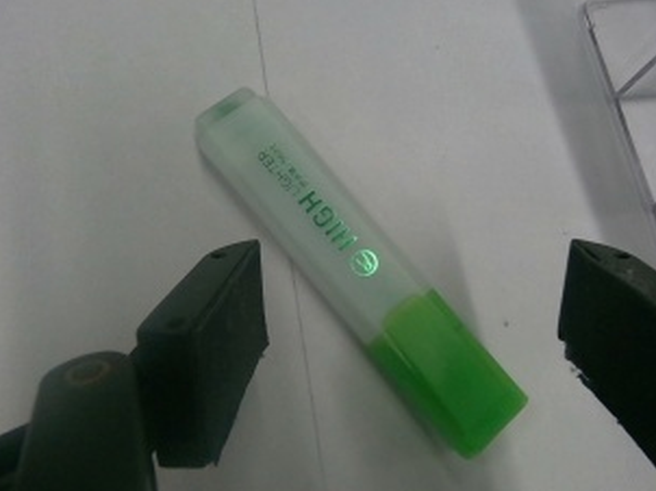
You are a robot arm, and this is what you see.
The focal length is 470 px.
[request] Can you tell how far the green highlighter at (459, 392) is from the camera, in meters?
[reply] 0.121 meters
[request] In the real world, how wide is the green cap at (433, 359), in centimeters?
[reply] 2.4 centimeters
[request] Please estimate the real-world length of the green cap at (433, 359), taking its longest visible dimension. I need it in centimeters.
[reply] 4.1 centimeters
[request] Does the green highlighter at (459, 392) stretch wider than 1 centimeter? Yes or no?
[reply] Yes
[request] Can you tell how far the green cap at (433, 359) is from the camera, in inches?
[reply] 4.8 inches
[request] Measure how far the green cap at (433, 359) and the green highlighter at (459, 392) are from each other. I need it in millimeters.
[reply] 11 millimeters
